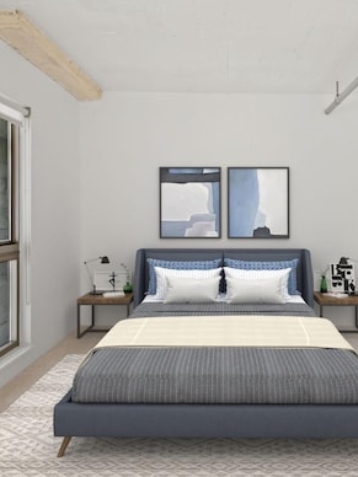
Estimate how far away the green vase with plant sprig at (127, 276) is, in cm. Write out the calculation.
Edges: (125, 264), (127, 293)
Actual size ≈ 32.6 cm
Apparent size = √((127 − 125)² + (293 − 264)²) = 29 px
Focal length ≈ 490 px
Distance = focal length × actual size / apparent size = 490 × 32.6 / 29 = 550.8 cm
